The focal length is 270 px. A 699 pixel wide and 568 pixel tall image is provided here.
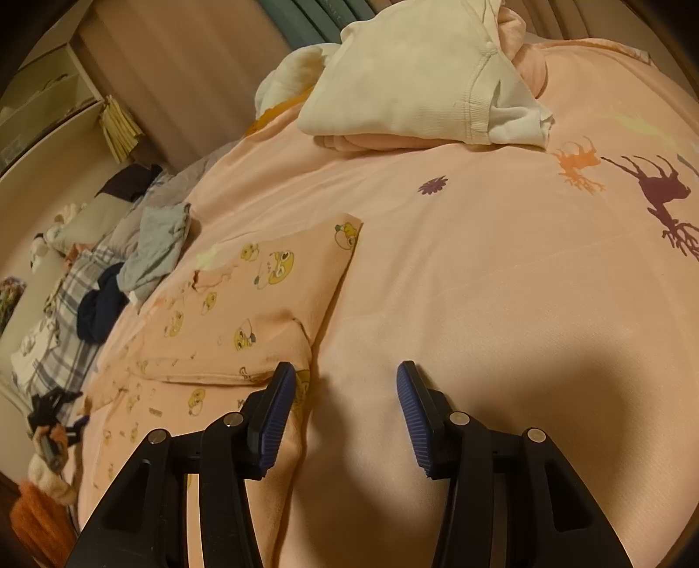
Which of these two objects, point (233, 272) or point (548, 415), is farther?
point (233, 272)

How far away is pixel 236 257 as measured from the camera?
297 mm

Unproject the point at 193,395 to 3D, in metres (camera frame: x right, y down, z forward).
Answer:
(-0.123, 0.075, 0.178)

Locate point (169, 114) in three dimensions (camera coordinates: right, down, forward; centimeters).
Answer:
(-100.0, -103.2, 97.0)

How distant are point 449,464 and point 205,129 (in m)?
1.605

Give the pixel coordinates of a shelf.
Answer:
(44,109)

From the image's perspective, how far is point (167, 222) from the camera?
20.59 inches

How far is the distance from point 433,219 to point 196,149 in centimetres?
158.0

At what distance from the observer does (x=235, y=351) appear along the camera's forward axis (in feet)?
0.582

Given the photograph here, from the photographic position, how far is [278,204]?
1.124 feet

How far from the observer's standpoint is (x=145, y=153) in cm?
112.4

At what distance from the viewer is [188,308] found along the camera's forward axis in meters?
0.291

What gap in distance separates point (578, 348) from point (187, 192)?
4.002 feet

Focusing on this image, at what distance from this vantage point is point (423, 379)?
10.5 centimetres

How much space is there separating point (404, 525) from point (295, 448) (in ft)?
0.203

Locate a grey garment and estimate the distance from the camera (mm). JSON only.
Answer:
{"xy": [157, 249], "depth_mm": 505}

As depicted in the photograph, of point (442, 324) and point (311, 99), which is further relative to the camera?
point (311, 99)

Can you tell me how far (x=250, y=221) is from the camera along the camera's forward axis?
362 mm

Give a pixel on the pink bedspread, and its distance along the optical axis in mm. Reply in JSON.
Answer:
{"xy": [480, 271], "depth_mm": 121}

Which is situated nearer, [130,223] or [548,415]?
[548,415]
